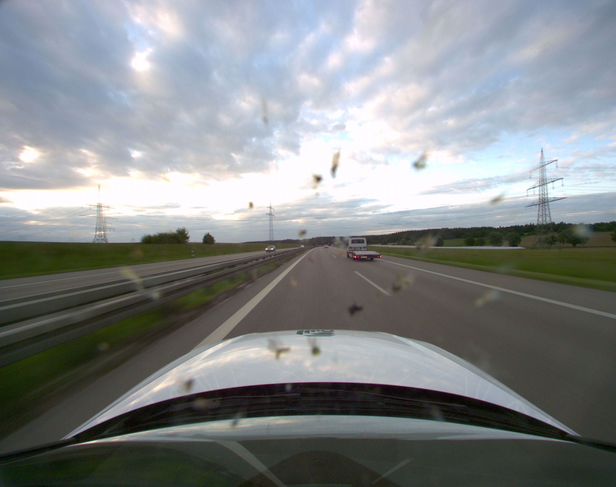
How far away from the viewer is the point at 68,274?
16053mm

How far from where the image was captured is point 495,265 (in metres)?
14.6

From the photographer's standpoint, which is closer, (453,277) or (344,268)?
(453,277)

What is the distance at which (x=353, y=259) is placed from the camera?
21672 mm

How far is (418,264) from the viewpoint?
1622cm

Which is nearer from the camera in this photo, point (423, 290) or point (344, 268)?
point (423, 290)

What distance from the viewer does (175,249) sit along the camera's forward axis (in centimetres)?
4091

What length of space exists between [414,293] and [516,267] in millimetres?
10346

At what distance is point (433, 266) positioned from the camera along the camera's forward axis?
48.5 ft

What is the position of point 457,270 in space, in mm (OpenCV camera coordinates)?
(8124, 1537, 12899)

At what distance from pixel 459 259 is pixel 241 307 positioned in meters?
18.3

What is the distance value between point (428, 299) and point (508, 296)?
2449 mm

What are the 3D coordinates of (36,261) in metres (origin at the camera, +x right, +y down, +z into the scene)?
(-21.98, 1.49, 18.36)

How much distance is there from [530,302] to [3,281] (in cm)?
2427

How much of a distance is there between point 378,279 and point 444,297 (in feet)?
11.2

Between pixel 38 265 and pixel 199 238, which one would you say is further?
pixel 199 238

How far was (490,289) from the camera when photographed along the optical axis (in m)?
7.46

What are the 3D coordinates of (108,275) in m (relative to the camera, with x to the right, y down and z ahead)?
(-13.61, 2.18, 15.38)

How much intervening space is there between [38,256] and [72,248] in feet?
12.6

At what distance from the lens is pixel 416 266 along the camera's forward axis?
49.2ft

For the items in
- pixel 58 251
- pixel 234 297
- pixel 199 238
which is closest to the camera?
pixel 234 297

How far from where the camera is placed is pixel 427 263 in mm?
16796

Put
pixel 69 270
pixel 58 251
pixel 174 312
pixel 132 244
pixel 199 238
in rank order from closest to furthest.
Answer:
pixel 174 312 < pixel 69 270 < pixel 58 251 < pixel 132 244 < pixel 199 238
